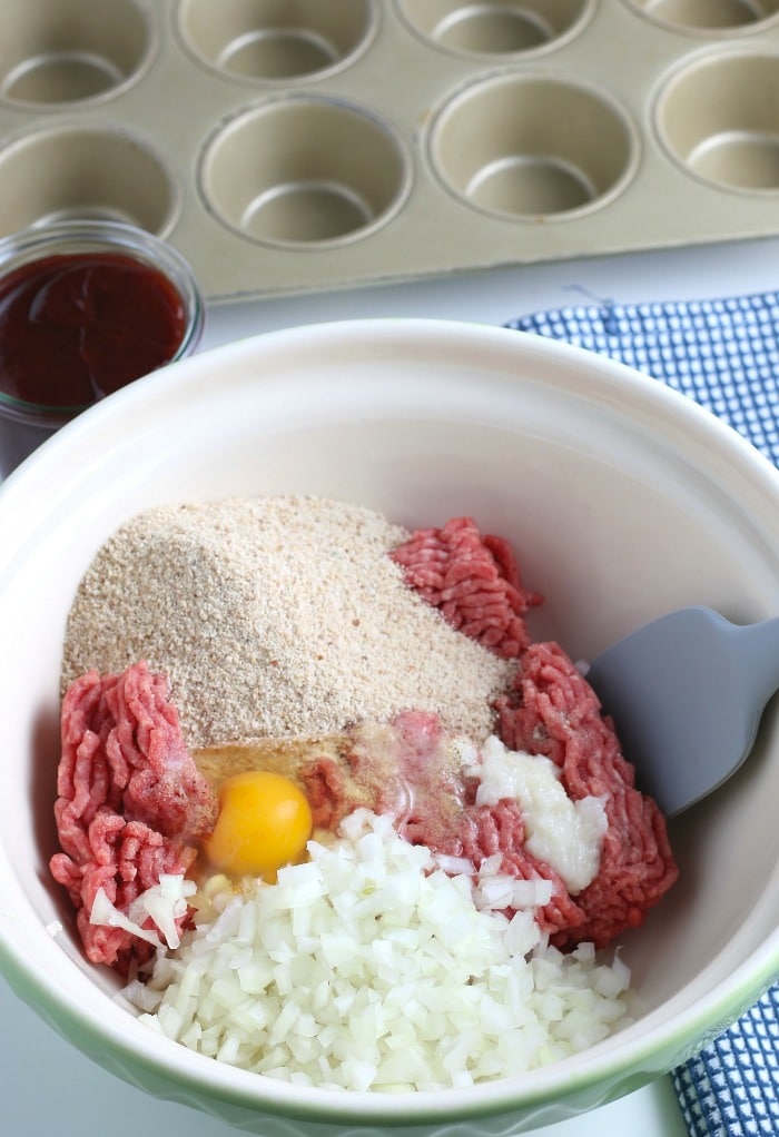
open gripper how much for the muffin tin cup at (x=304, y=171) in centimetres? 7.9 centimetres
